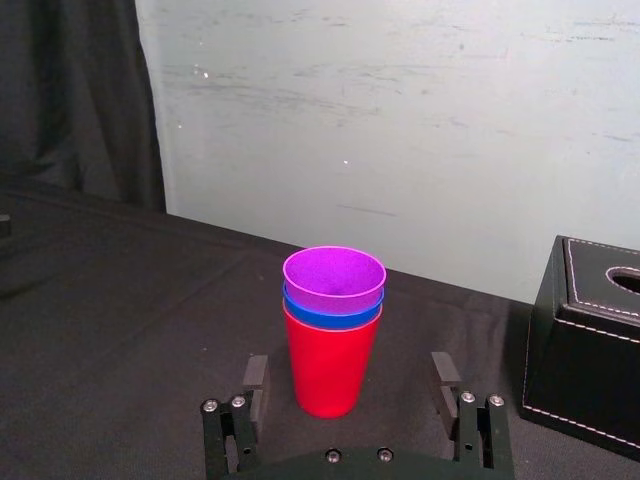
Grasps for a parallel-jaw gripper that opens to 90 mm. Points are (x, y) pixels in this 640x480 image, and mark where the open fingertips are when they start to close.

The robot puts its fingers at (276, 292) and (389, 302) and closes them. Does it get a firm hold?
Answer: Yes

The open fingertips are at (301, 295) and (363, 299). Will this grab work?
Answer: No

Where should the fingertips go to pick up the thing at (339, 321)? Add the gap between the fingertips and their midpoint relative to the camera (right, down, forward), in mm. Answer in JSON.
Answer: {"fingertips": [[266, 300], [396, 310]], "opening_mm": 85, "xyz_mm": [5, 39, 258]}

